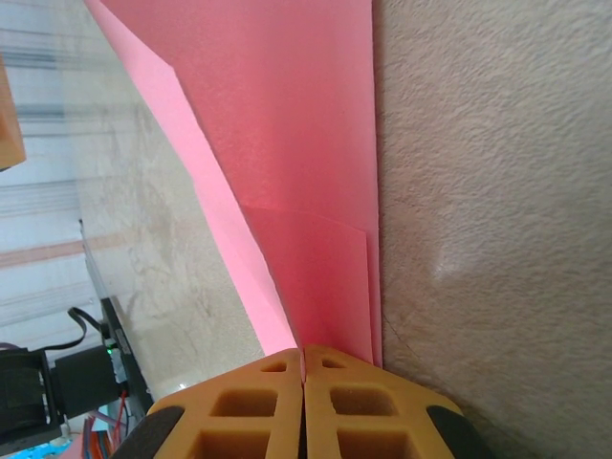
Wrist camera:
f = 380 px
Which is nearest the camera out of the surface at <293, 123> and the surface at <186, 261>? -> The surface at <293, 123> is nearer the lens.
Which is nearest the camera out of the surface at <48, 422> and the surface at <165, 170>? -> The surface at <165, 170> is nearer the lens.
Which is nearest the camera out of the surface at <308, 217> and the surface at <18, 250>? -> The surface at <308, 217> is nearer the lens.
